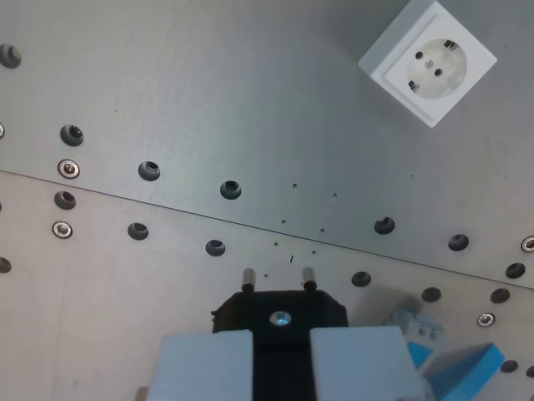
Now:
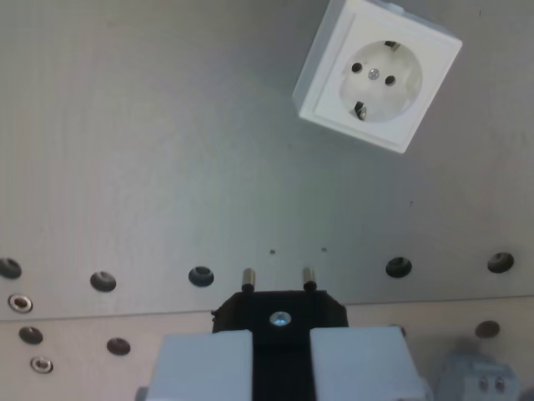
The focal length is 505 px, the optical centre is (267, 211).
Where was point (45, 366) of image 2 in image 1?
[65, 231]
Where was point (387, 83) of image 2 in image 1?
[436, 73]
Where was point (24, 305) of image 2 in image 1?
[71, 172]
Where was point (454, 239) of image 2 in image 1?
[432, 214]
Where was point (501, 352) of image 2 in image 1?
[434, 317]
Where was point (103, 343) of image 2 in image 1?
[126, 225]
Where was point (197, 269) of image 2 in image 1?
[228, 185]
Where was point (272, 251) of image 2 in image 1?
[294, 185]
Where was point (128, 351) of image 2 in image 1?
[144, 237]
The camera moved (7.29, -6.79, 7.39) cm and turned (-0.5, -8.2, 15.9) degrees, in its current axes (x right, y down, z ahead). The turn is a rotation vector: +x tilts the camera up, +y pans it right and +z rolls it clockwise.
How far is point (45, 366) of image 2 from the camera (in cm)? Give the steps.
Same point in image 1: (65, 231)
Lens distortion: small
Without the rotation = (65, 231) rotated by (0.5, 8.2, -15.9) degrees = (156, 268)
Shift in x = 156 - 45 = 111 px
Pixels from centre = 156 - 267 = -111 px
Depth = (focal length × move right - pixels from centre × move ahead) / shift = (505 × 7.29 - (-111) × 7.39) / 111 = (3681.45 - (-820.29)) / 111 = 4501.74 / 111 = 40.6 cm
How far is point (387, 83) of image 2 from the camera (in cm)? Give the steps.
Same point in image 1: (436, 73)
Lens distortion: small
Without the rotation = (436, 73) rotated by (0.5, 8.2, -15.9) degrees = (472, 7)
Shift in x = 472 - 387 = 85 px
Pixels from centre = 472 - 267 = 205 px
Depth = (focal length × move right - pixels from centre × move ahead) / shift = (505 × 7.29 - 205 × 7.39) / 85 = (3681.45 - 1514.95) / 85 = 2166.5 / 85 = 25.5 cm
